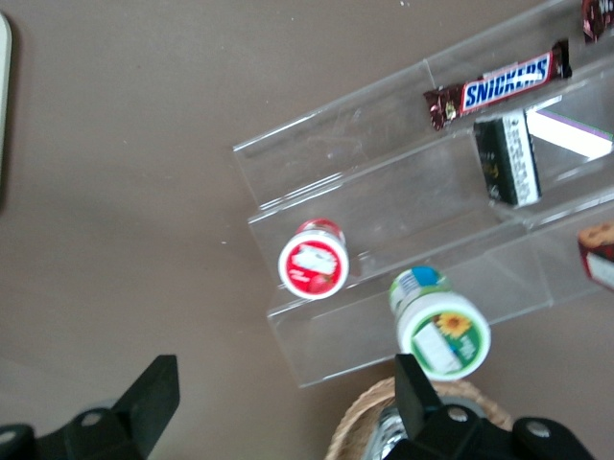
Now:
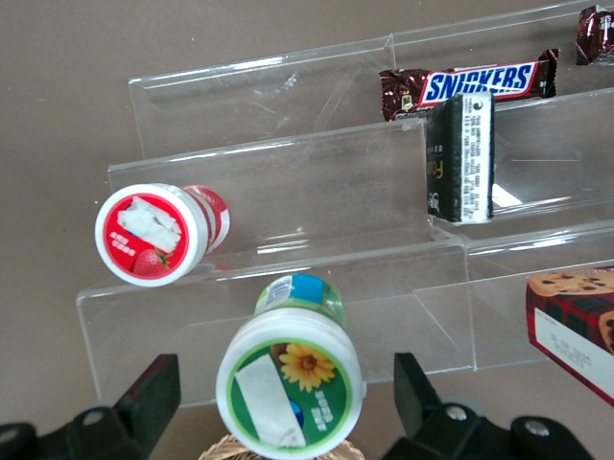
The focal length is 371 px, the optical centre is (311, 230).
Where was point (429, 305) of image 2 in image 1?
[508, 267]
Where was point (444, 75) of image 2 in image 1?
[477, 84]
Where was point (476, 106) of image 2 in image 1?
[513, 123]
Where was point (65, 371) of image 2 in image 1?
[230, 370]
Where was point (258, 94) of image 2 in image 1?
[331, 131]
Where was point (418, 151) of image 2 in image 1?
[472, 154]
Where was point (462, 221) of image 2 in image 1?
[520, 205]
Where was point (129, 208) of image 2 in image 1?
[299, 252]
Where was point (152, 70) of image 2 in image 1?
[243, 134]
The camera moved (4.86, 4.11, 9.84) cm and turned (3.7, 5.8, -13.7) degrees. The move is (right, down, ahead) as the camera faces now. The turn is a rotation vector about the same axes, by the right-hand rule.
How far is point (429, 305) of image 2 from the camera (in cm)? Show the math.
In image 1: (508, 267)
Lens distortion: small
Without the rotation = (508, 267) rotated by (-3.7, -5.8, 13.7) degrees = (448, 329)
Shift in y = 329 - 305 = 24 px
Pixels from centre = 329 - 230 = 99 px
Depth = (focal length × move down - pixels from centre × move ahead) / shift = (371 × 4.11 - 99 × 9.84) / 24 = (1524.81 - 974.16) / 24 = 550.65 / 24 = 22.9 cm
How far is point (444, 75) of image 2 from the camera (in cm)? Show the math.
In image 1: (477, 84)
Lens distortion: small
Without the rotation = (477, 84) rotated by (-3.7, -5.8, 13.7) degrees = (456, 152)
Shift in y = 152 - 75 = 77 px
Pixels from centre = 152 - 230 = -78 px
Depth = (focal length × move down - pixels from centre × move ahead) / shift = (371 × 4.11 - (-78) × 9.84) / 77 = (1524.81 - (-767.52)) / 77 = 2292.33 / 77 = 29.8 cm
